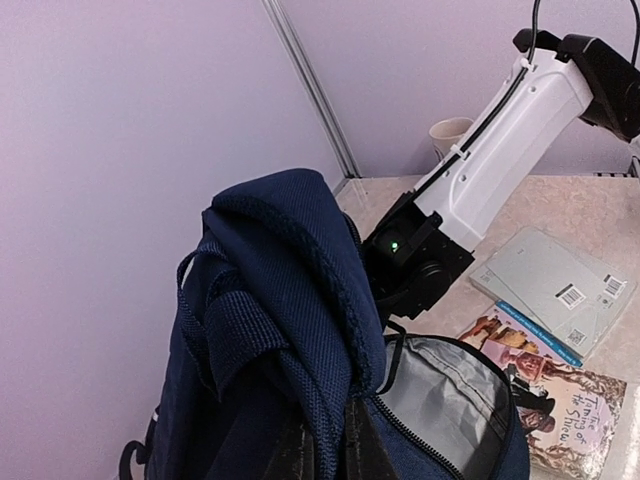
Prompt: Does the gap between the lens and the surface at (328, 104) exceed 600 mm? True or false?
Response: True.

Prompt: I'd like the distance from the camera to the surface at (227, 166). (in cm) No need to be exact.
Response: 67 cm.

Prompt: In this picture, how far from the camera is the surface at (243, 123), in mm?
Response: 696 mm.

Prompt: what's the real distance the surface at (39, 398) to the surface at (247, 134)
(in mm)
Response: 635 mm.

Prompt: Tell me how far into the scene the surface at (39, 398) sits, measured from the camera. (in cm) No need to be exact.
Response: 39 cm.

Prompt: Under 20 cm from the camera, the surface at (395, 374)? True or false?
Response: False.

